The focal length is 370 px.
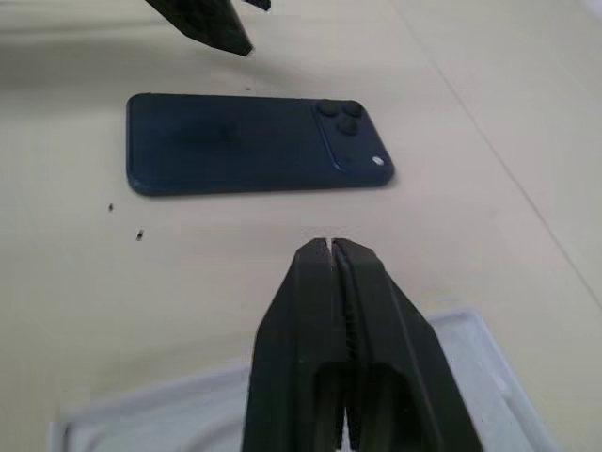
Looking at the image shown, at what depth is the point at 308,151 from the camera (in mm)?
221

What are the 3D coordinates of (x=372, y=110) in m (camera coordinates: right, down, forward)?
(0.056, -0.083, 0.268)

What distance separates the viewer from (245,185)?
0.200 meters

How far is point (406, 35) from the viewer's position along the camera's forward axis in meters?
0.341

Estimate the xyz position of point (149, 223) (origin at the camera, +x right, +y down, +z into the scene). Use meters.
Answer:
(-0.073, -0.001, 0.184)

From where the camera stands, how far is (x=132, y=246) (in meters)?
0.176

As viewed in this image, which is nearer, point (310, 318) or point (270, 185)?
point (310, 318)

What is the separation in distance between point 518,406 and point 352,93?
217mm

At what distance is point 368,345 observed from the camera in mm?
60

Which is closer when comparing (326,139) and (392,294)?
(392,294)

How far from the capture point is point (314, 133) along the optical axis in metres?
0.230

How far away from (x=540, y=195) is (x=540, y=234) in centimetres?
3.7

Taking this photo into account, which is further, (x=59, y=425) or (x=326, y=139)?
(x=326, y=139)

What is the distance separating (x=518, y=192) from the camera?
0.258m

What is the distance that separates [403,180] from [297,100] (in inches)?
3.42

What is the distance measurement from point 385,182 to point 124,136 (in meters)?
0.155

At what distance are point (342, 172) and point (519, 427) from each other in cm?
15.1

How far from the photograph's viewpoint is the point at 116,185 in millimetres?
193

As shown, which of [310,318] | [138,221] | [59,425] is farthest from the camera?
[138,221]

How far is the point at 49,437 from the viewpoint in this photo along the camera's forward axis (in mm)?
126

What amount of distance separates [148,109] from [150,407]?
154 millimetres

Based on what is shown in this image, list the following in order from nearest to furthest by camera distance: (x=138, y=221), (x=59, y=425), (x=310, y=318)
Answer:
(x=310, y=318), (x=59, y=425), (x=138, y=221)

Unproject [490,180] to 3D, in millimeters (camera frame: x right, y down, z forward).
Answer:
(136, -32, 259)
